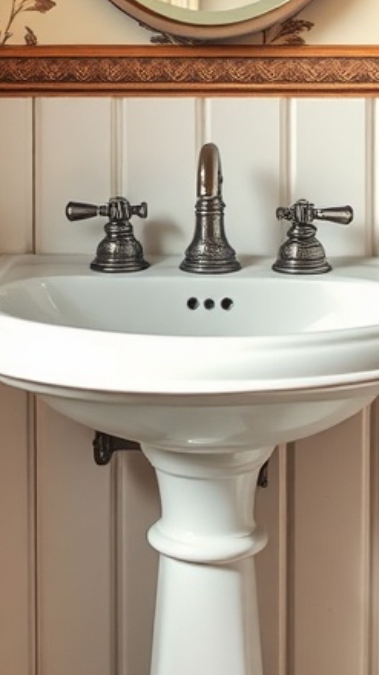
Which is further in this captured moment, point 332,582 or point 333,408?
point 332,582

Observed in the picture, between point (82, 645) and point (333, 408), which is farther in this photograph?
point (82, 645)

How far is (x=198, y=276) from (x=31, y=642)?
62 cm

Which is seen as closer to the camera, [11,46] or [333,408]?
[333,408]

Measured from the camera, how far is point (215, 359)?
152 cm

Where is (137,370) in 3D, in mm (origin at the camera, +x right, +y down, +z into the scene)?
(-54, 34, 1531)

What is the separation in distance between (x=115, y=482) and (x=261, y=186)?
472 millimetres

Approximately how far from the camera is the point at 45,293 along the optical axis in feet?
6.24

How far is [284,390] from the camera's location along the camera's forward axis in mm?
1521

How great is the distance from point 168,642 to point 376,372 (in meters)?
0.52

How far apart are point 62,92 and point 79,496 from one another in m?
0.58

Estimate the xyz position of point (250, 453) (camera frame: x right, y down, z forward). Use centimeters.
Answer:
(7, 14, 178)

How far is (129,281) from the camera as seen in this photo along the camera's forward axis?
6.28 feet

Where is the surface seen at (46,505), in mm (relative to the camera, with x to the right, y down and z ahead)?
(-205, 239, 2137)

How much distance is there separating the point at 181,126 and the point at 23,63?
239 mm

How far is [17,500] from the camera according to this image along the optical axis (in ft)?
7.02

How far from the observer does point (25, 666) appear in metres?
2.18

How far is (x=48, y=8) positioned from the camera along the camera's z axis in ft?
6.62

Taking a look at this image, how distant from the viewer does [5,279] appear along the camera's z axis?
1.90 m

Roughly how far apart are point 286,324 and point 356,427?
0.26 metres

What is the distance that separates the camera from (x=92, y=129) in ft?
6.70
